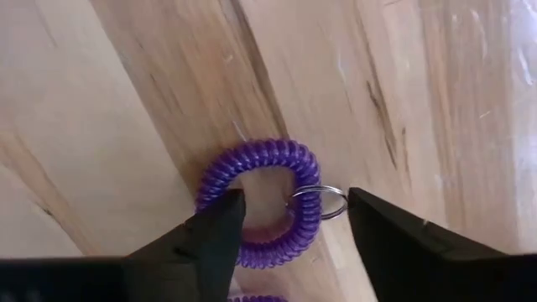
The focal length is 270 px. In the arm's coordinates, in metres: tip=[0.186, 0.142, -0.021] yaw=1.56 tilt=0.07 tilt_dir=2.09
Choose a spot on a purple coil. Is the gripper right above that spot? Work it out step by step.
Purple coil: at (260, 153)
Where the gripper would land: (300, 198)
Gap right in the picture ≈ -0.016 m
Gap up in the picture ≈ 0.021 m
Picture right, in the arm's axes = (cos(yaw), sin(yaw)) = (cos(1.56), sin(1.56)) = (0.011, 1.000)
Picture up, in the arm's axes = (-sin(yaw), cos(yaw)) = (-1.000, 0.011)
Move = gap right × picture right + gap up × picture up = -0.016 × (0.011, 1.000) + 0.021 × (-1.000, 0.011) = (-0.021, -0.016) m
New position = tip + move = (0.186, 0.142) + (-0.021, -0.016) = (0.165, 0.126) m
Length of the move = √((-0.021)² + (-0.016)²) = 0.026 m
Lined up (within 0.02 m)? 0.026 ≥ 0.02, so no
